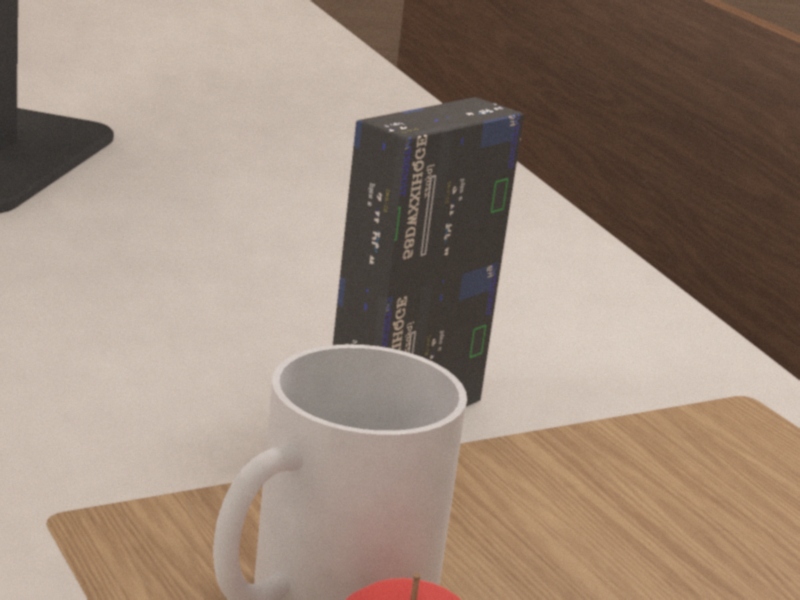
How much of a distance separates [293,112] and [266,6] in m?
0.44

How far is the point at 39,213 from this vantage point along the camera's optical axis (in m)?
1.02

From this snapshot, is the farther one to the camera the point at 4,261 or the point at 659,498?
the point at 4,261

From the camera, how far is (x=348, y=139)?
4.147ft

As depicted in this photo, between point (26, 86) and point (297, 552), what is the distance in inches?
32.54

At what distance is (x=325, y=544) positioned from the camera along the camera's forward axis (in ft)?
1.90

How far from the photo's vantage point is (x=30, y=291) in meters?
0.90

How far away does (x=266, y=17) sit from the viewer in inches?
65.47

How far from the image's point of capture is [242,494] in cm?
55.3

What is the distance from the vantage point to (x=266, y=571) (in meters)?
0.60

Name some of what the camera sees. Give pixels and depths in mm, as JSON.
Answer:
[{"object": "box", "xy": [428, 233], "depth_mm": 735}]

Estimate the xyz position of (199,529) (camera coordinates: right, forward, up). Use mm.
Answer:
(-93, 673, -106)

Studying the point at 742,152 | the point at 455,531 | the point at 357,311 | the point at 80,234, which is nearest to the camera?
the point at 455,531

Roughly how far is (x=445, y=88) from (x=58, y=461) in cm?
134.0

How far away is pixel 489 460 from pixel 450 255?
0.11 metres

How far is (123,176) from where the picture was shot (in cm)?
111.0

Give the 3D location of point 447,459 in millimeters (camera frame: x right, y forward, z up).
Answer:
(19, 582, -64)
